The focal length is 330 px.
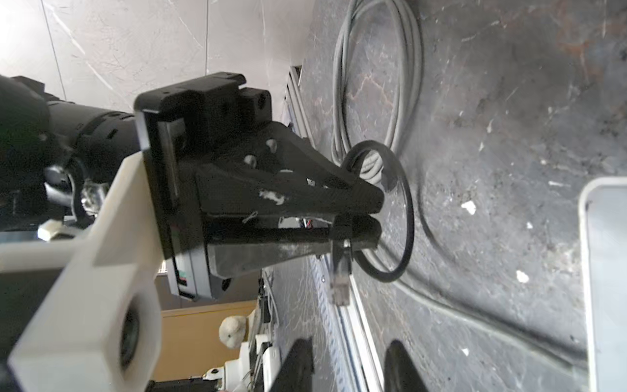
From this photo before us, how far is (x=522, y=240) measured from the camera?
0.575 feet

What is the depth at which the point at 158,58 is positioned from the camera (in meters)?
0.665

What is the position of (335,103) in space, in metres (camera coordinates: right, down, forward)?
(0.029, -0.112, 0.414)

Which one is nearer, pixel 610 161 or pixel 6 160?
pixel 610 161

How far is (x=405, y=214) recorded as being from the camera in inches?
11.31

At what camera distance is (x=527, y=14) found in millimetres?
166

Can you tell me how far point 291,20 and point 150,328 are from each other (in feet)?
2.138

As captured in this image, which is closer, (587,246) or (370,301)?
(587,246)

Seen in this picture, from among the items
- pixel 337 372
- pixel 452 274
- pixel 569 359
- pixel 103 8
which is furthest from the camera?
pixel 103 8

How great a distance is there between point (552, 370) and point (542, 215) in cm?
7.2

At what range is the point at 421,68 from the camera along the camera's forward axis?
257 millimetres

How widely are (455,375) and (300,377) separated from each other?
198mm

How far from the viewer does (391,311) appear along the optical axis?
1.029 ft

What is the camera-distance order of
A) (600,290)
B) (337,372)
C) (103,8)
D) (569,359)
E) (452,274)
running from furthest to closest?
(103,8) → (337,372) → (452,274) → (569,359) → (600,290)

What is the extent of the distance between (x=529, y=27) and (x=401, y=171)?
0.140 metres

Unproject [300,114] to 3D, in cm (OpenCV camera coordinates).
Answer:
(-2.3, -15.0, 63.9)

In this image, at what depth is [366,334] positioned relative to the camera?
36.4 cm

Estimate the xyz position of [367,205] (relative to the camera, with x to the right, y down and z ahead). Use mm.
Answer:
(25, 4, 149)

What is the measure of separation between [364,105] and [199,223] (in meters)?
0.260

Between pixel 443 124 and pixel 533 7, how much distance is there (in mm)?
91

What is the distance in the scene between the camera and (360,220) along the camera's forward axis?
5.92 inches

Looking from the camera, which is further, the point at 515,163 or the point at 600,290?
the point at 515,163

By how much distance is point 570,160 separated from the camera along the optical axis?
5.80 inches
